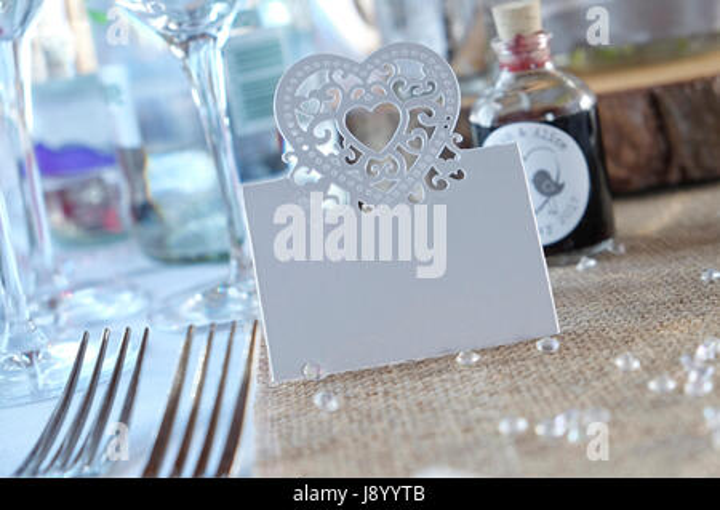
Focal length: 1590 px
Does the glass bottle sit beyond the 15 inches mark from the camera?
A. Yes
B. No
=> A. Yes
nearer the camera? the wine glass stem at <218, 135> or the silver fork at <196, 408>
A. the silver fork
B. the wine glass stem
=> A. the silver fork
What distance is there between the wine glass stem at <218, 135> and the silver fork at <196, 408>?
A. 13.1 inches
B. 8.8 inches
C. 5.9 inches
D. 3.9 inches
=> C. 5.9 inches
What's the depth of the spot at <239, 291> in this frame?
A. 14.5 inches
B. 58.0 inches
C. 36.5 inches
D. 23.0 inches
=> D. 23.0 inches
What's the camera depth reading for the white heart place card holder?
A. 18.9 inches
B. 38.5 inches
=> A. 18.9 inches
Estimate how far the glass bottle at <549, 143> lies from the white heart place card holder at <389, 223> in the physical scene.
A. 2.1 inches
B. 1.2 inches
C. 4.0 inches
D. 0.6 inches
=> C. 4.0 inches
